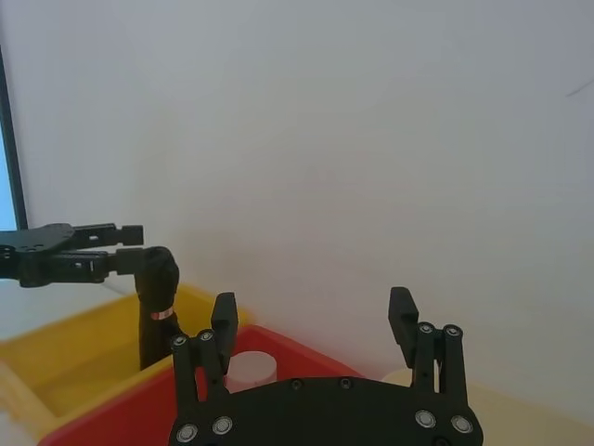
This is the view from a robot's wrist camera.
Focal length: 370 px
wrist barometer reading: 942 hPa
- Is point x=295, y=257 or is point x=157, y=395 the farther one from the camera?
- Point x=295, y=257
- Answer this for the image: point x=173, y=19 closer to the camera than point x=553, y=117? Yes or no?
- No
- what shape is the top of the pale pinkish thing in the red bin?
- round
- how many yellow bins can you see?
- just one
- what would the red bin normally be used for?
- holding or sorting items
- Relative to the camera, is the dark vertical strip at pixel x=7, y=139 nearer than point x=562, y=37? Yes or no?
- No
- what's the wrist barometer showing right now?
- the wrist barometer is showing 942 hPa.
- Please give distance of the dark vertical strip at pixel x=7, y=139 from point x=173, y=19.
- 56.6 cm
